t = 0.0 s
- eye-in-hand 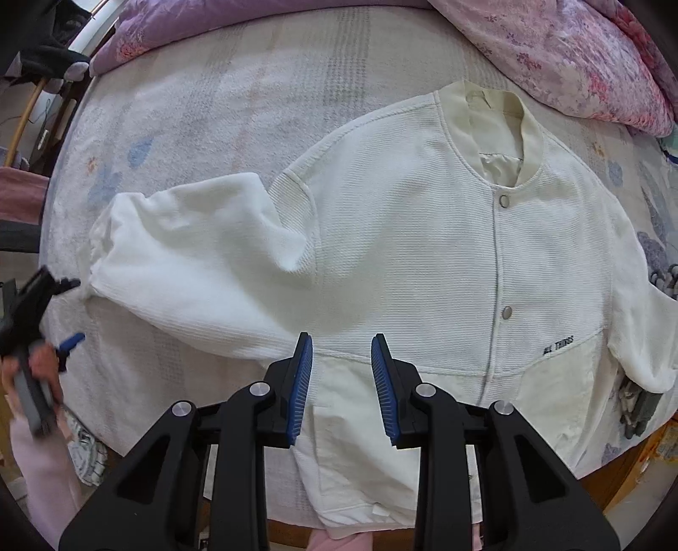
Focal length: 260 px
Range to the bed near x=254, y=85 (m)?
Estimated at 0.279 m.
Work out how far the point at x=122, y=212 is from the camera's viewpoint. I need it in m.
It's about 0.256 m away.
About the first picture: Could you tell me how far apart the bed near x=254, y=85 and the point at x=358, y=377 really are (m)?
The distance is about 0.393 m.
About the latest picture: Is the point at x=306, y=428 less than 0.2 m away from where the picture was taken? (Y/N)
N
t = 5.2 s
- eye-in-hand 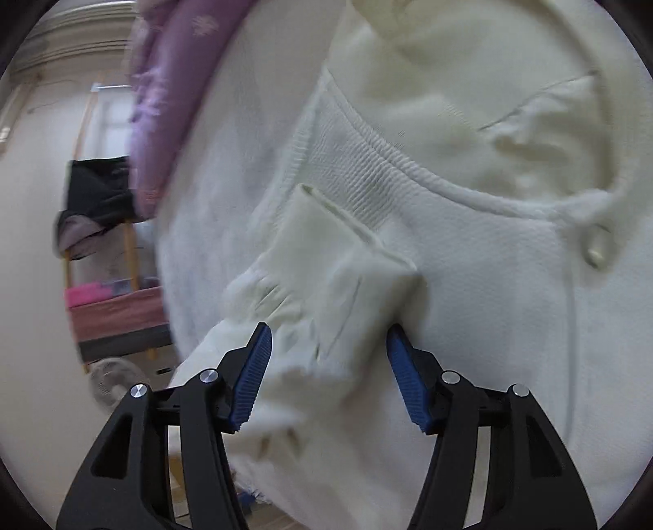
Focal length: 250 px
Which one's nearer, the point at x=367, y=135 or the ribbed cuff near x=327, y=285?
The point at x=367, y=135 is closest.
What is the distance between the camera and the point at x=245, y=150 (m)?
The point at x=245, y=150 sits about 0.229 m away.
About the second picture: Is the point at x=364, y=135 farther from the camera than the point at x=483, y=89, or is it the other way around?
It's the point at x=364, y=135.
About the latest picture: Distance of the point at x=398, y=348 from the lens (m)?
Maybe 0.105 m.
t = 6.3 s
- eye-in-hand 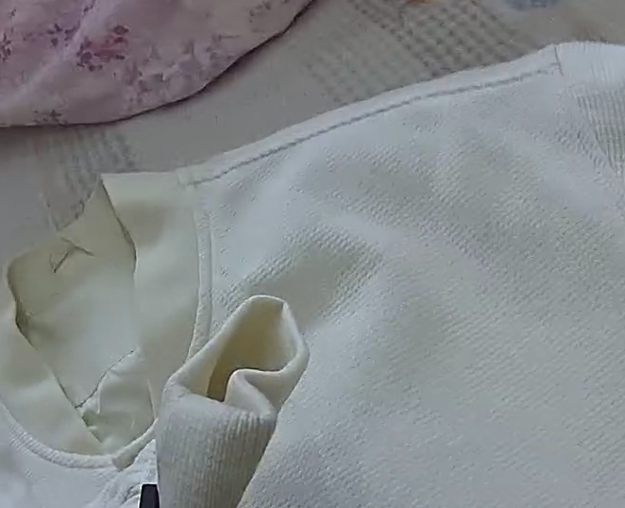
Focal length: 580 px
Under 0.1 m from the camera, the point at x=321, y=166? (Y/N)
N
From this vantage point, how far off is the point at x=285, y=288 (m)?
0.246 m or so.
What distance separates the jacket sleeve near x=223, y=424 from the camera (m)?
0.082 m, roughly.
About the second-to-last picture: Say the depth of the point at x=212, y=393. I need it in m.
0.070 m, roughly.
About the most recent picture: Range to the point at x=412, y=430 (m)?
Its depth is about 0.205 m.
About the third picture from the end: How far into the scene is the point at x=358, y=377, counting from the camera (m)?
Approximately 0.250 m.
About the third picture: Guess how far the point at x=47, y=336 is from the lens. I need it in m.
Close to 0.299 m.
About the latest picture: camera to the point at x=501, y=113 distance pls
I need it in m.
Estimated at 0.241 m.
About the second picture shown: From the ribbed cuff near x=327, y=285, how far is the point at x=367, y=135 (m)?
I get 0.086 m.
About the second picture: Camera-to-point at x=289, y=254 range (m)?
Approximately 0.169 m.
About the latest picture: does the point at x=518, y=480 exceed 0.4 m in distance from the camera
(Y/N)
N
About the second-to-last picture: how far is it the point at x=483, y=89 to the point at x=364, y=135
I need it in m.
Around 0.066 m.
